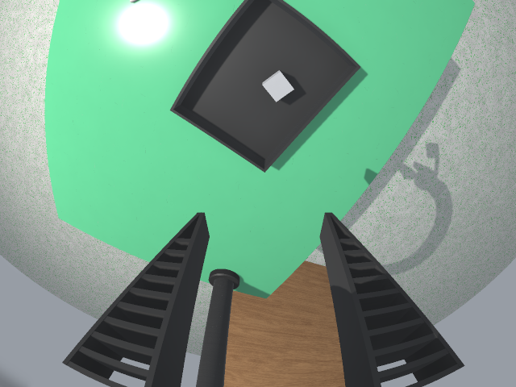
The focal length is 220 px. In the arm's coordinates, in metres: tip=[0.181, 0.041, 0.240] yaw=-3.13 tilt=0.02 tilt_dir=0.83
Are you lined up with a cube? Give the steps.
Cube: pixel (277, 85)
Spot straight below the gripper: (266, 107)
Gap right in the image ≈ 0.017 m
Gap up in the image ≈ 0.040 m
Image right, in the arm's axes = (cos(yaw), sin(yaw)) = (cos(-3.13), sin(-3.13)) = (-1.000, -0.012)
Image up, in the arm's axes = (-sin(yaw), cos(yaw)) = (0.012, -1.000)
Move = gap right × image right + gap up × image up = 0.017 × (-1.000, -0.012) + 0.040 × (0.012, -1.000) = (-0.017, -0.040) m
Goal = tip + move = (0.181, 0.041) + (-0.017, -0.040) = (0.164, 0.001) m
Distance to move = √((-0.017)² + (-0.040)²) = 0.043 m
Lined up (within 0.02 m)? 0.043 ≥ 0.02, so no
